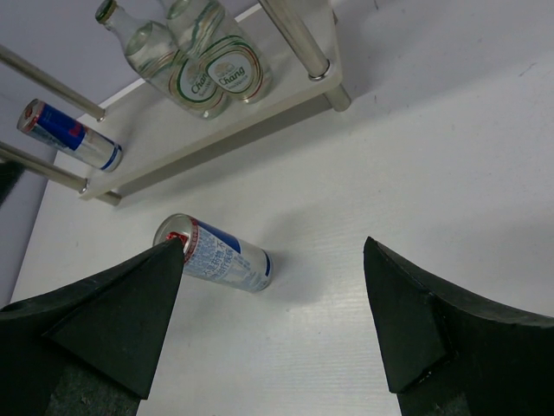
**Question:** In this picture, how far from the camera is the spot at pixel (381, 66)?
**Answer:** 42.3 cm

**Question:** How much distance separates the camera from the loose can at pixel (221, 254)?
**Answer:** 32.6 cm

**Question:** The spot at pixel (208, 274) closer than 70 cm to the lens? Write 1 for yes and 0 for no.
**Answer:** 1

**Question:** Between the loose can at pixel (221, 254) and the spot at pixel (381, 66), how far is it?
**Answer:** 30.2 cm

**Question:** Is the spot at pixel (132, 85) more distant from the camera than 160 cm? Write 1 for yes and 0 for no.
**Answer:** 0

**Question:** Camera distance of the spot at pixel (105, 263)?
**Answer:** 59.1 cm

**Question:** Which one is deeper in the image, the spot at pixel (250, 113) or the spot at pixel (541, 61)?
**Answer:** the spot at pixel (250, 113)

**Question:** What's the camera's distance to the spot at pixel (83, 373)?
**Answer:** 7.7 cm

